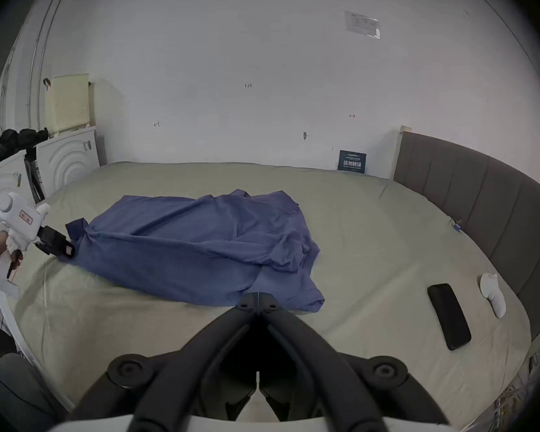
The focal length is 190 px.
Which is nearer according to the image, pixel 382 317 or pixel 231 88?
pixel 382 317

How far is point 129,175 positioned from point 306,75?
112.0 centimetres

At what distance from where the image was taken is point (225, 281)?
0.29 m

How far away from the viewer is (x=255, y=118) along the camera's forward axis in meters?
0.98

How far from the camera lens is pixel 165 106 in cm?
94.7

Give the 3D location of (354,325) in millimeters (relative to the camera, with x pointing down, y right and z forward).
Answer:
(166, 129, 232)

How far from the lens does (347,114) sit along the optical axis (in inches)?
36.03

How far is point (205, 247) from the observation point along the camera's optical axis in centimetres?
32.3

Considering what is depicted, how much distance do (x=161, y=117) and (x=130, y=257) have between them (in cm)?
110.1

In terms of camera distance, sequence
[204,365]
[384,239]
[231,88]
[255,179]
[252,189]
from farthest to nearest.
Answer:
[231,88] > [255,179] > [252,189] > [384,239] > [204,365]

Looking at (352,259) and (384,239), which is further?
(384,239)

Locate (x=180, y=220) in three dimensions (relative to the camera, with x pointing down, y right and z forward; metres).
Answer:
(0.013, -0.228, 0.440)

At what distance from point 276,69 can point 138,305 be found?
45.81 inches

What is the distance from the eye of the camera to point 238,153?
3.544 feet

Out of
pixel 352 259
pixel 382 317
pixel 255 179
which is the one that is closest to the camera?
pixel 382 317

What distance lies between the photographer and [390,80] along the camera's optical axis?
0.77 m

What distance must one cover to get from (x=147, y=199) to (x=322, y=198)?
0.60 metres

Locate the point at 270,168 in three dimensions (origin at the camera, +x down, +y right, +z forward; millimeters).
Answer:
(-248, 5, 957)

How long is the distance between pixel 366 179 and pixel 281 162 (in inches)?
19.65

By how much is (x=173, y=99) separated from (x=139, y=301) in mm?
1193

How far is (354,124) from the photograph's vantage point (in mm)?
938

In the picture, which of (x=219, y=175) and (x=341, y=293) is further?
(x=219, y=175)

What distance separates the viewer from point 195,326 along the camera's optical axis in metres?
0.22
